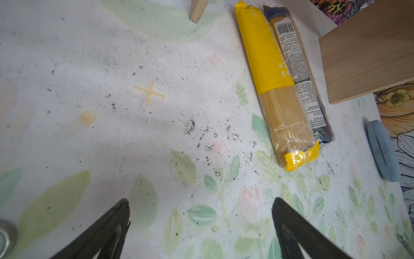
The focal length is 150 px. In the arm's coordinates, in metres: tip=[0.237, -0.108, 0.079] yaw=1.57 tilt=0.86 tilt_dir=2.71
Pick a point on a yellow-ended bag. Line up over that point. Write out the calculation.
Yellow-ended bag: pixel (275, 85)
Going straight down, the gripper lands at: (172, 195)
Error right in the image ≈ 0.150 m
Error up in the image ≈ 0.144 m
Image right, in the arm's axes = (cos(yaw), sin(yaw)) = (cos(1.57), sin(1.57)) = (0.001, 1.000)
Image up, in the arm's axes = (-sin(yaw), cos(yaw)) = (-1.000, 0.001)
Move = error right · image right + error up · image up = 0.150 · (0.001, 1.000) + 0.144 · (-1.000, 0.001) = (-0.144, 0.150) m
Target = tip + move = (0.237, -0.108) + (-0.144, 0.150) = (0.093, 0.042) m
Distance to move = √((-0.144)² + 0.150²) = 0.208 m
Lined up to begin with (within 0.02 m)? 0.208 ≥ 0.02, so no
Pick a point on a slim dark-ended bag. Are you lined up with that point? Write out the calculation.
Slim dark-ended bag: pixel (302, 73)
Going straight down, the gripper lands at: (172, 195)
Error right in the image ≈ 0.232 m
Error up in the image ≈ 0.187 m
Image right, in the arm's axes = (cos(yaw), sin(yaw)) = (cos(1.57), sin(1.57)) = (0.001, 1.000)
Image up, in the arm's axes = (-sin(yaw), cos(yaw)) = (-1.000, 0.001)
Move = error right · image right + error up · image up = 0.232 · (0.001, 1.000) + 0.187 · (-1.000, 0.001) = (-0.187, 0.232) m
Target = tip + move = (0.237, -0.108) + (-0.187, 0.232) = (0.050, 0.124) m
Distance to move = √((-0.187)² + 0.232²) = 0.298 m
Lined up (within 0.02 m)? 0.298 ≥ 0.02, so no
